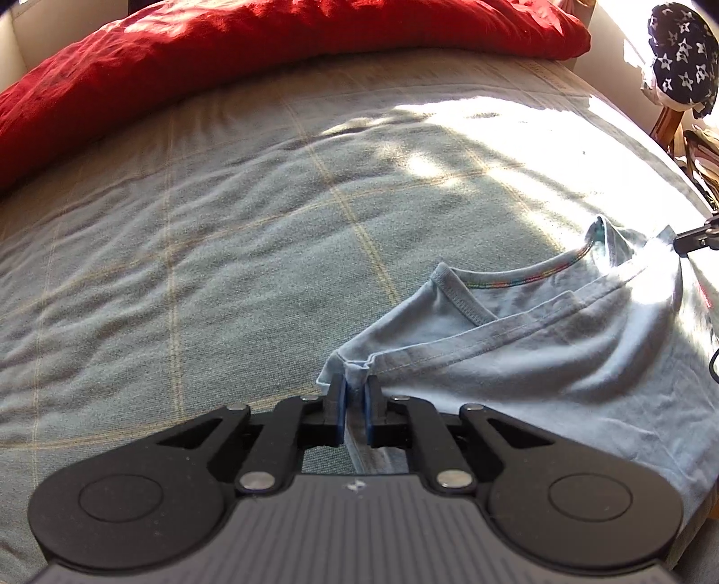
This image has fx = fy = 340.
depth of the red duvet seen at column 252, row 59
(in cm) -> 36.8 cm
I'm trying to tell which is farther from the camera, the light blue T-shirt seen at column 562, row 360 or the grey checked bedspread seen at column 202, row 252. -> The grey checked bedspread
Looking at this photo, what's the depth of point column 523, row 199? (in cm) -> 28.4 cm
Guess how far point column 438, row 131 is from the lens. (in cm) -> 33.8 cm
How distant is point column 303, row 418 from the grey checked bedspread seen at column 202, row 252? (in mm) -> 210 mm
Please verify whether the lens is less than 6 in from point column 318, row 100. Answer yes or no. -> No
